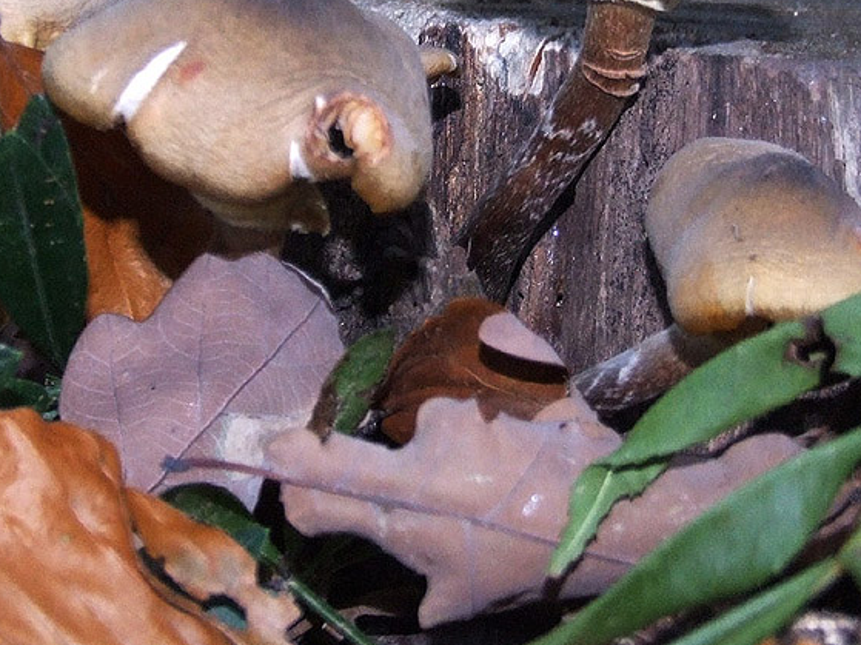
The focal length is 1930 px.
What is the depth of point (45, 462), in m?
0.328
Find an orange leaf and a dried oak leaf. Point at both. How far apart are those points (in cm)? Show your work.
Orange leaf: pixel (461, 371), depth ~ 37.0 cm
Dried oak leaf: pixel (493, 502), depth ~ 33.4 cm
Gap in the image plane ~ 1.8 cm
Depth gap = 37.0 - 33.4 = 3.6 cm
Distance = sqrt(gap in the image plane**2 + depth gap**2) = sqrt(1.8**2 + 3.6**2) = 4.0 cm
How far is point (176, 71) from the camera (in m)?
0.335
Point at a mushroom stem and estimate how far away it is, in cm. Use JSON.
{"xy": [569, 128], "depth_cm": 41.8}
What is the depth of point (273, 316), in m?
0.358
